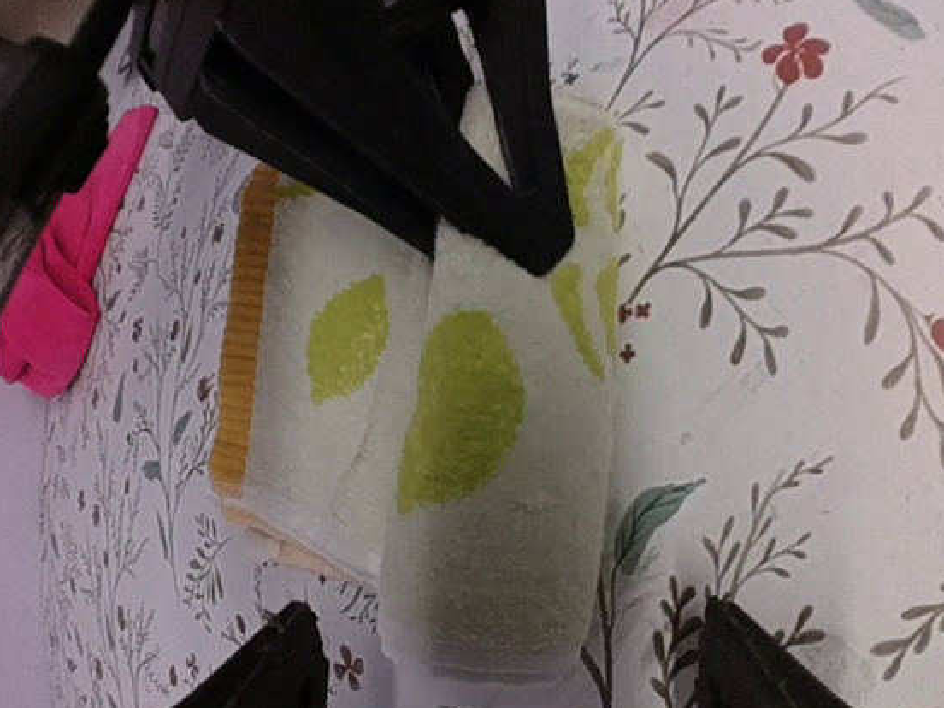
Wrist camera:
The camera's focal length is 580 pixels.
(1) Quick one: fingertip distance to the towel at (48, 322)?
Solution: 16 in
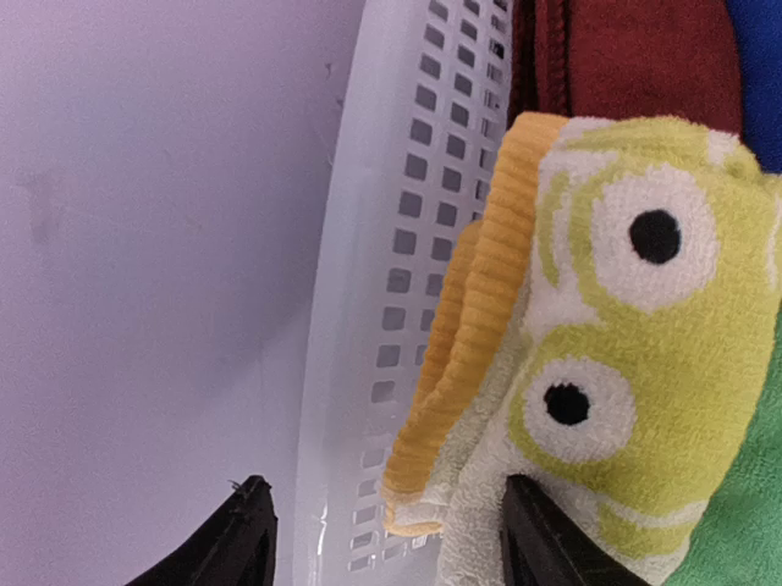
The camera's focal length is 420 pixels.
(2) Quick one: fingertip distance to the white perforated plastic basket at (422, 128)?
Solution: 4 in
